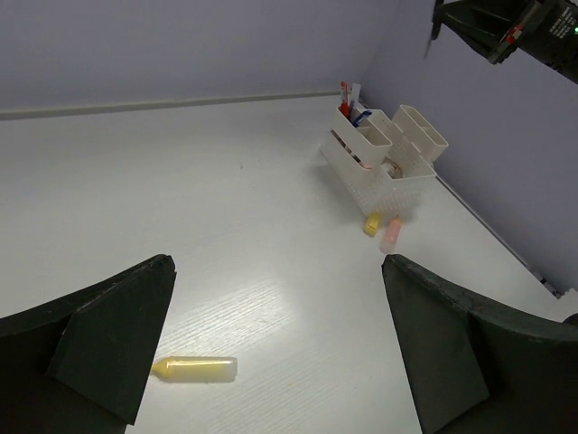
Find the distance between the point at 183,97 and the camera. (Unit: millimetres) Roughly is fine. Answer in JSON.
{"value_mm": 747}
What's the distance from my viewpoint to the point at 253,377 (millimetres)? Roughly is fine. Answer in JSON.
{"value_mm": 421}
How much is the distance from the point at 75,76 to the point at 144,36 (millimetres)? Roughly is fine. Answer in JSON.
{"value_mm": 136}
Give the depth of the point at 348,349 relative to the camera. (Unit: millimetres) Roughly is fine. Answer in JSON.
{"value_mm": 484}
Tell me whether the point at 144,36 is closer to the camera than the point at 462,183. Answer in JSON.
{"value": true}
Which one is more distant from the lens: the point at 195,378 or the point at 75,76? Answer in JSON.
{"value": "point at 75,76"}
